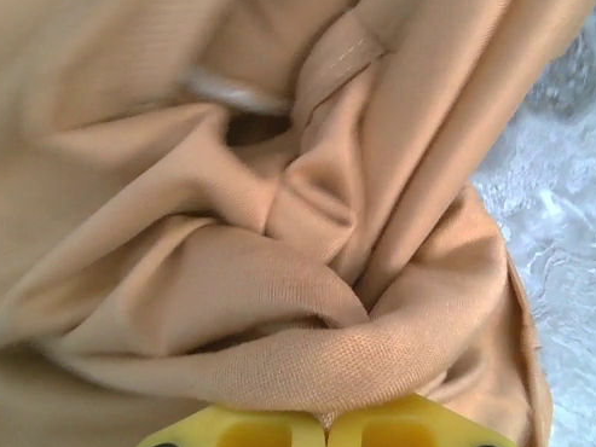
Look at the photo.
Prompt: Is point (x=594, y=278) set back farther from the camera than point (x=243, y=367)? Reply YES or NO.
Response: YES

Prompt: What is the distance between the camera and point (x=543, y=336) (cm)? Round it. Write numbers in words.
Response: Twenty-four centimetres

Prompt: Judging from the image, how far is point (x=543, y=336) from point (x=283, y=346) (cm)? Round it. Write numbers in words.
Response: Twenty-one centimetres

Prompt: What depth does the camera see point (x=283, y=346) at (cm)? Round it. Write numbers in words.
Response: Seven centimetres

